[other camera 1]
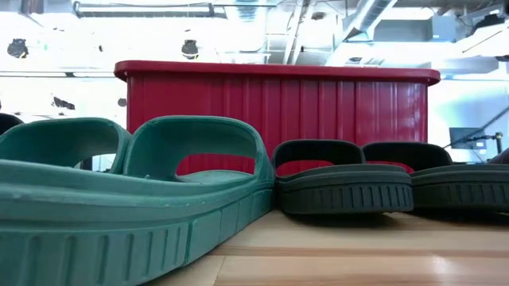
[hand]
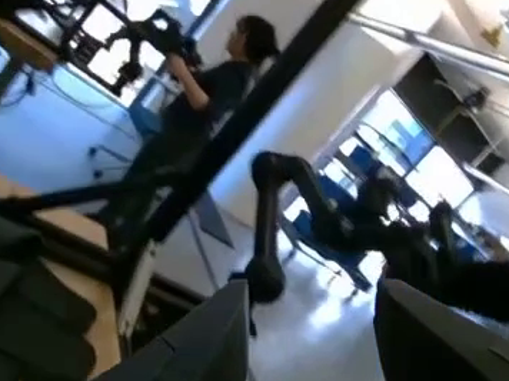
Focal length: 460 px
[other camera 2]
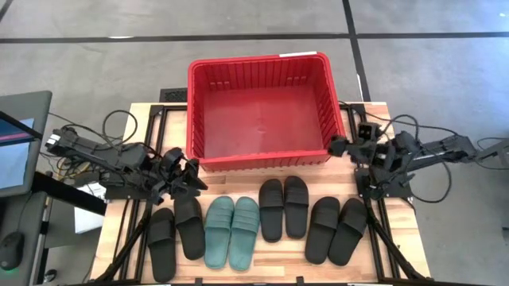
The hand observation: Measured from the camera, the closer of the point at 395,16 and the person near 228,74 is the person near 228,74.
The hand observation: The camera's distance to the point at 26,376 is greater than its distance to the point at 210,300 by 0.4 metres.
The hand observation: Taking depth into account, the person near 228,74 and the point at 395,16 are 3.0 metres apart.
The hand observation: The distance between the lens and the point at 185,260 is 3.4 metres.
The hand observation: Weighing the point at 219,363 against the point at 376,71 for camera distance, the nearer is the point at 219,363.
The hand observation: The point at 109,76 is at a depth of 2.3 metres.
